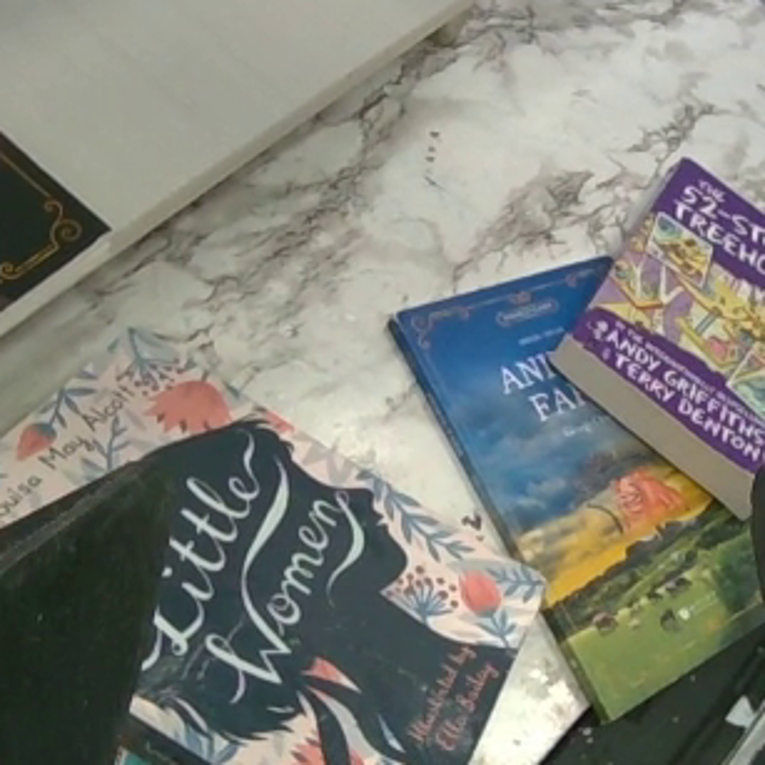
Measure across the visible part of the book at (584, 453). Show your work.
Physical span: about 20.6 cm
Edge pixels: (496, 288), (696, 664)
Span in pixels = sqrt((696 - 496)^2 + (664 - 288)^2) = 426 px
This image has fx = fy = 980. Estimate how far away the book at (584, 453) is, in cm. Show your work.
Depth = focal length * physical span / span in pixels = 980 * 20.6 / 426 = 47.4 cm
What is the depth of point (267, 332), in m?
0.45
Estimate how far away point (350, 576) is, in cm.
36.0
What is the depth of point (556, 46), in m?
0.64
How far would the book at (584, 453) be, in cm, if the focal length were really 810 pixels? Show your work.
Depth = focal length * physical span / span in pixels = 810 * 20.6 / 426 = 39.2 cm
